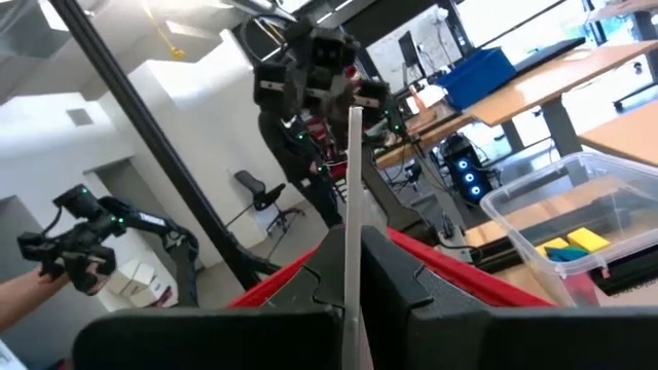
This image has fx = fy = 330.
Operator: Guess how far the spot at (611,101) is from the lens. [m]
Robot: approximately 2.90 metres
Operator: Say whether the spot at (221,135) is located less than 11 metres from the camera that shot this. True or false?
Robot: true
Operator: Is the spot at (143,43) nearer than 10 metres to the camera or not? True or false?
Robot: true
Operator: What's the camera's distance to the spot at (580,114), in m?
Robot: approximately 2.97 metres
Operator: How far does the spot at (498,237) lie from the point of view of this shot, in m?
Robot: approximately 0.70 metres
